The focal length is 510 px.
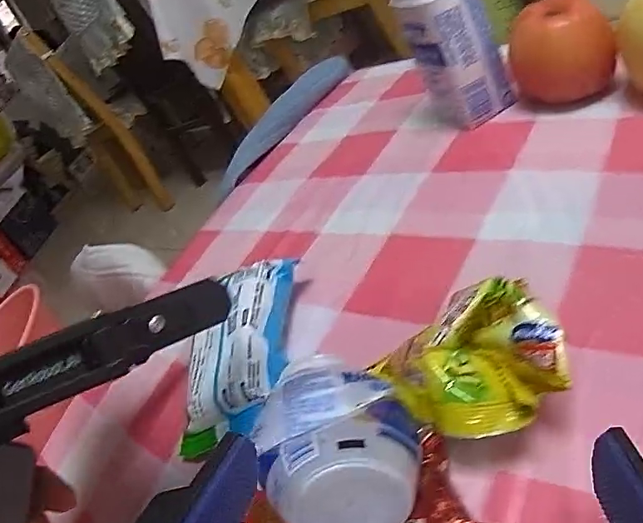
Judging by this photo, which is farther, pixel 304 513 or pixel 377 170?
pixel 377 170

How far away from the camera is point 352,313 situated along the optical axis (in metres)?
0.26

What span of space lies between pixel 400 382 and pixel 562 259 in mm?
98

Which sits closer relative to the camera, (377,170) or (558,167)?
(558,167)

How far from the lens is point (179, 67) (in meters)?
1.47

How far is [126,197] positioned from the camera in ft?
6.97

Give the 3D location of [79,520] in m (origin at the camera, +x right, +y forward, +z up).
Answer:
(-0.157, 0.260, -0.149)

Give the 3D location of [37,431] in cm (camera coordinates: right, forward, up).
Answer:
(-23.1, 34.5, -12.4)

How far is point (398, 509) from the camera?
0.448ft

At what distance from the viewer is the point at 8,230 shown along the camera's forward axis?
108.82 inches

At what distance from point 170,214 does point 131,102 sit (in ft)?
1.45

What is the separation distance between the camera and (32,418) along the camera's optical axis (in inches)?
13.51

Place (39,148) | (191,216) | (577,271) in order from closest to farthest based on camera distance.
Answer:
(577,271) → (191,216) → (39,148)

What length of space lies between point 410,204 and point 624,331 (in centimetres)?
15.7

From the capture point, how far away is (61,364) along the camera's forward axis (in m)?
0.14

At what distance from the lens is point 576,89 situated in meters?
0.28

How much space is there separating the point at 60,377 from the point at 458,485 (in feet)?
0.46

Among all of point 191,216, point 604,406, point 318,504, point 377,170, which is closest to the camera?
point 318,504

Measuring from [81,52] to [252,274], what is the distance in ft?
5.57

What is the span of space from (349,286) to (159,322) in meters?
0.13

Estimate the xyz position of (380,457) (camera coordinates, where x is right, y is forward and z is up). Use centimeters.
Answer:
(1.5, 13.6, -5.5)

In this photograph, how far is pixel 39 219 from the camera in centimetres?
293.0
